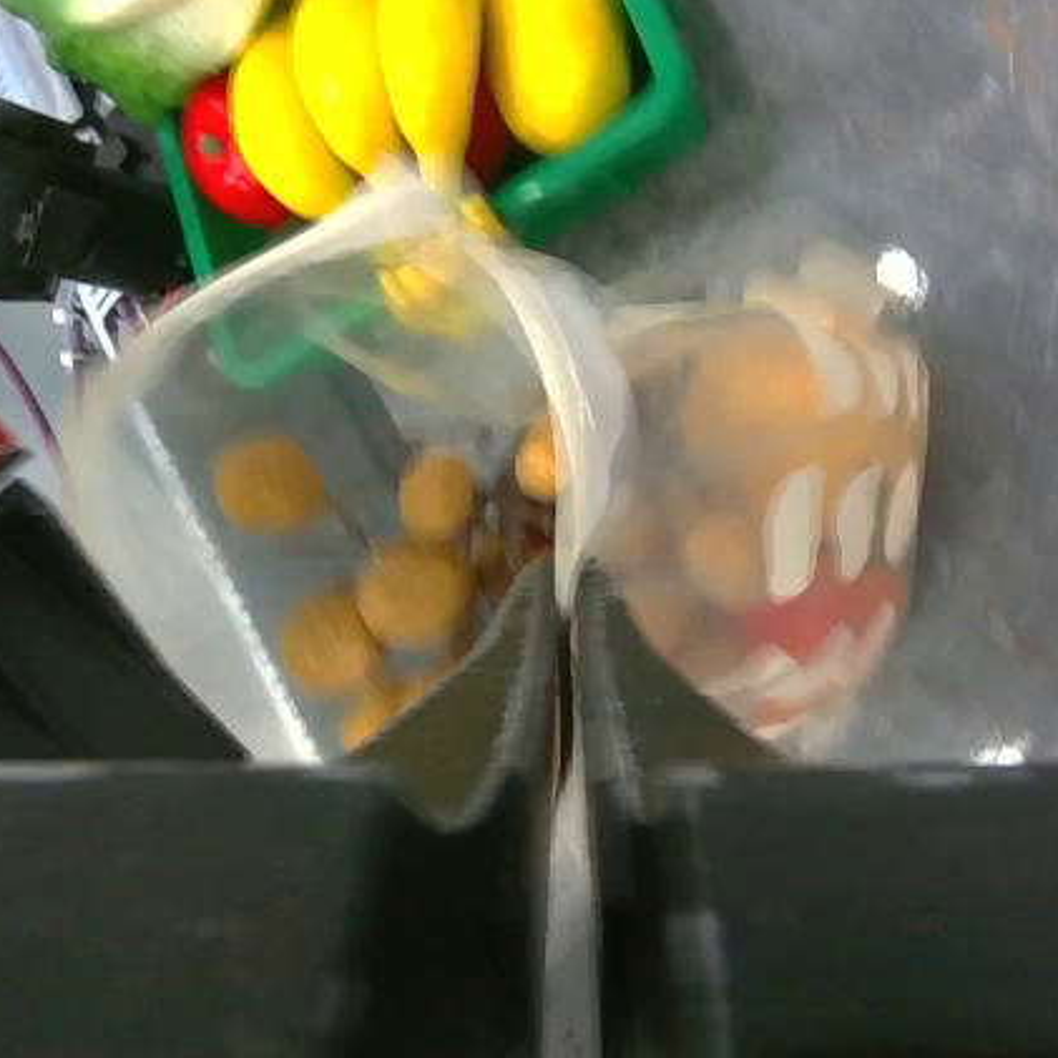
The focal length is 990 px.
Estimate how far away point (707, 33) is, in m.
0.404
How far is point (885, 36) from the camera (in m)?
0.368
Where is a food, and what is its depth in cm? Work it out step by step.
Pixel: (561, 59)
Edges: (487, 43), (621, 21)
Apparent span = sqrt((621 - 487)**2 + (43 - 21)**2) = 136 px
Real span ~ 5.0 cm
Depth = focal length * real span / apparent span = 990 * 5.0 / 136 = 36.4 cm
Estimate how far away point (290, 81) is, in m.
0.369
